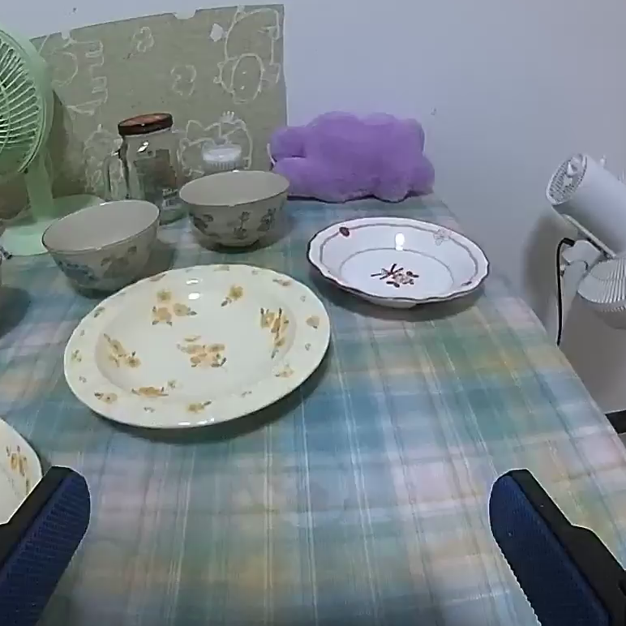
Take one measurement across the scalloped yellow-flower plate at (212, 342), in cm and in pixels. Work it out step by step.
Real size ≈ 20.4 cm
Opposite edges: (64, 370), (328, 323)
Size in pixels = sqrt((328 - 64)^2 + (370 - 323)^2) = 268 px
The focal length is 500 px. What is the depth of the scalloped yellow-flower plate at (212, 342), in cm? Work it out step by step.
Distance = focal length * real size / size in pixels = 500 * 20.4 / 268 = 38.1 cm
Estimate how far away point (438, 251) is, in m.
0.514
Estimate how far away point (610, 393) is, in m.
1.102
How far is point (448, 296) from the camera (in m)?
0.408
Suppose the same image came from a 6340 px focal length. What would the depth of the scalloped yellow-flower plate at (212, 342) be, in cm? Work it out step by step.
Distance = focal length * real size / size in pixels = 6340 * 20.4 / 268 = 482.6 cm
